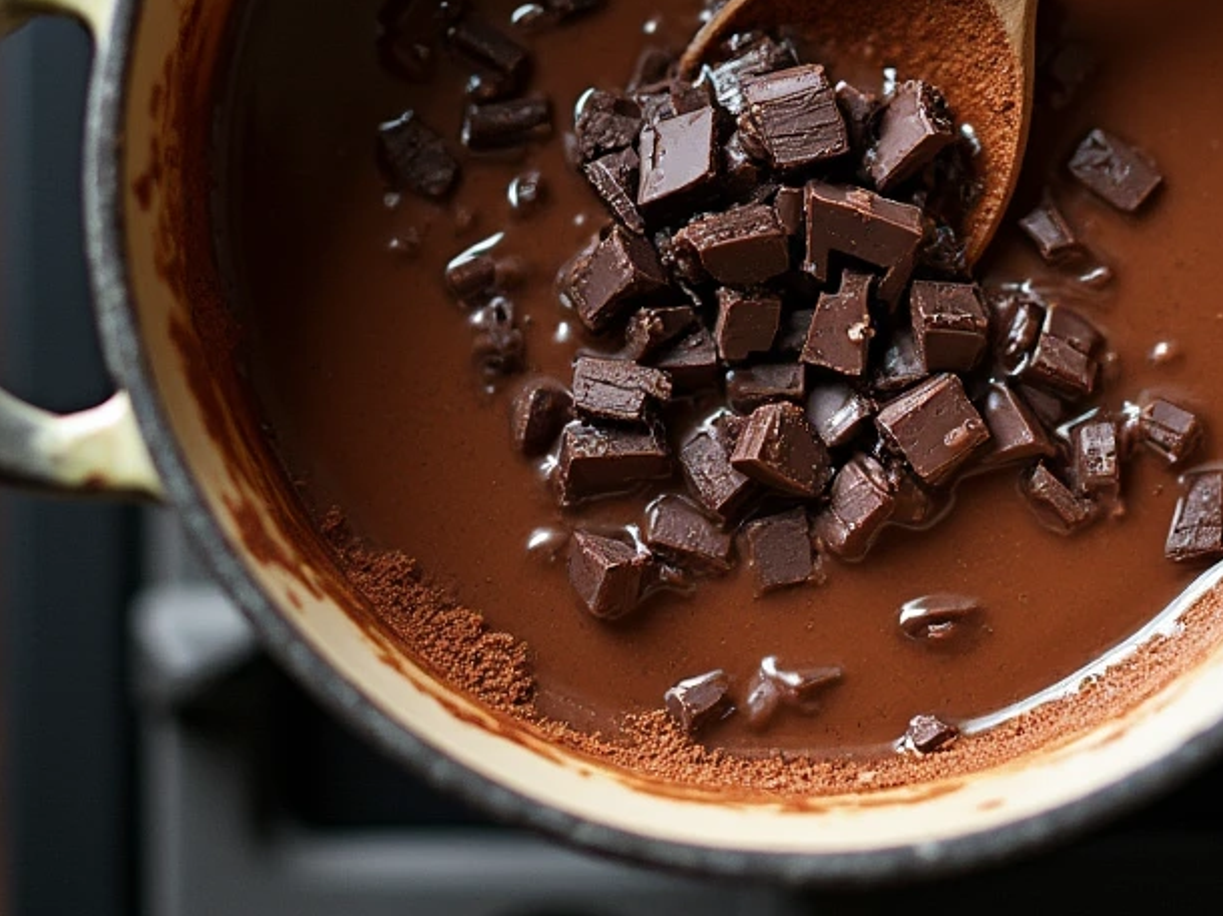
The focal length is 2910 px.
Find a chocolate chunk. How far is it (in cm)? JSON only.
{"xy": [859, 229], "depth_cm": 42.5}
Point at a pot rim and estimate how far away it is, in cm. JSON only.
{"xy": [115, 189], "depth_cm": 39.6}
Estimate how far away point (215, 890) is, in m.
0.465
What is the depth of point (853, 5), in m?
0.438
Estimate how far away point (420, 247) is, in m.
0.441
